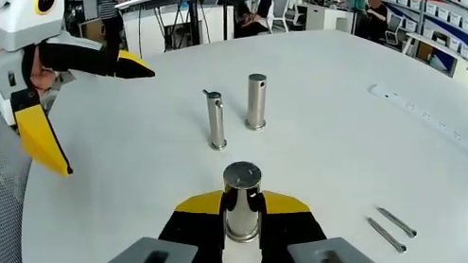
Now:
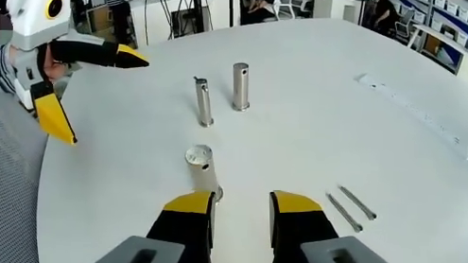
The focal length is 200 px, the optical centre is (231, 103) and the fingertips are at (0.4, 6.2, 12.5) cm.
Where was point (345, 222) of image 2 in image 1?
[387, 243]
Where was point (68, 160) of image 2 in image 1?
[60, 187]
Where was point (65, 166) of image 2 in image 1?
[57, 195]
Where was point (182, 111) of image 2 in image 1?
[192, 130]
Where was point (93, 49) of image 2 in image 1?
[89, 55]
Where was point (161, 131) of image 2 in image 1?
[166, 154]
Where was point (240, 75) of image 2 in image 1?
[257, 88]
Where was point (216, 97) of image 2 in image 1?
[228, 115]
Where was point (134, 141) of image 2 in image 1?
[135, 166]
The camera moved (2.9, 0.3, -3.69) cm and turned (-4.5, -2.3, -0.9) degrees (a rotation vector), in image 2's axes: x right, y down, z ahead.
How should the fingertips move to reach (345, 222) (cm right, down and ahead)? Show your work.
Same point in image 1: (387, 243)
Lens distortion: too large to triangulate
Estimated depth ≈ 13.9 cm
Right of the camera ≈ 10.6 cm
Down from the camera ≈ 11.1 cm
Offset = (right, down, depth) − fingertips = (10.6, 11.1, 13.9) − (0.4, 6.2, 12.5) = (10.2, 4.9, 1.4) cm
Between the fingers? no
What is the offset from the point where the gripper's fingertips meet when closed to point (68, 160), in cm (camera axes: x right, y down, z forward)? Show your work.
Same point in image 1: (60, 187)
Lens distortion: too large to triangulate
Estimated depth ≈ 19.7 cm
Right of the camera ≈ -22.4 cm
Down from the camera ≈ 7.8 cm
Offset = (right, down, depth) − fingertips = (-22.4, 7.8, 19.7) − (0.4, 6.2, 12.5) = (-22.8, 1.6, 7.2) cm
Between the fingers? no
